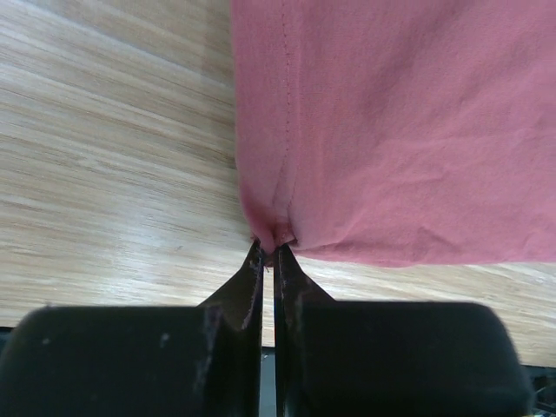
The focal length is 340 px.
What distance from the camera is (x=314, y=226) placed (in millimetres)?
149

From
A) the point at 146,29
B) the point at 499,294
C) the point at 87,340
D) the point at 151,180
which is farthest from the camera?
the point at 499,294

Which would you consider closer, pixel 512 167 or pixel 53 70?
pixel 53 70

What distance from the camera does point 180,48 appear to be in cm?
9.8

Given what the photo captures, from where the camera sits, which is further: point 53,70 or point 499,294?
point 499,294

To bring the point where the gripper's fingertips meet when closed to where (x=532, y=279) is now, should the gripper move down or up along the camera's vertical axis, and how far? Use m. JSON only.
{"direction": "down", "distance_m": 0.028}

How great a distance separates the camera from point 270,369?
21.7cm

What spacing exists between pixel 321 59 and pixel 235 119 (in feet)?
0.111

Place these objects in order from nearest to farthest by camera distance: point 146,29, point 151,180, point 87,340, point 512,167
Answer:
point 87,340
point 146,29
point 151,180
point 512,167

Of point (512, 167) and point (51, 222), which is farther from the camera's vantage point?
point (512, 167)

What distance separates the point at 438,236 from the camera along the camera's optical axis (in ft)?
0.568

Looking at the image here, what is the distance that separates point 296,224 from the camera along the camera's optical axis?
147mm

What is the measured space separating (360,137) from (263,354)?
14.5 cm

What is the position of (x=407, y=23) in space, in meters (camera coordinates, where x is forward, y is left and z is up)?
(0.107, -0.041, 0.059)

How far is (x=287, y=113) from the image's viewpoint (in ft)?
0.389

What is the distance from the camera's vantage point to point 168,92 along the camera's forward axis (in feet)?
0.344

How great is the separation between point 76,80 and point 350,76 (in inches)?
3.34

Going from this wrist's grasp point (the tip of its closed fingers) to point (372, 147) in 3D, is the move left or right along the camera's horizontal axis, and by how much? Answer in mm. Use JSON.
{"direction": "right", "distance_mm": 39}

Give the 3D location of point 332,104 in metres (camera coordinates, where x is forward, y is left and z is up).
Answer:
(0.120, -0.019, 0.037)

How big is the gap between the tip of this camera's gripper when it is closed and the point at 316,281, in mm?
42

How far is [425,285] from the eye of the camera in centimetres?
20.3

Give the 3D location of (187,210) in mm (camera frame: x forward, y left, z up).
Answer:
(134, 36, 0)

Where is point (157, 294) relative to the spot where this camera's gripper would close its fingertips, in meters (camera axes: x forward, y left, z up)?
(0.011, 0.054, -0.022)

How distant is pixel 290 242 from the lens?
0.153m

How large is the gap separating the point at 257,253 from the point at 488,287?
0.567 ft

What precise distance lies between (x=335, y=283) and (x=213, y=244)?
7.3 cm
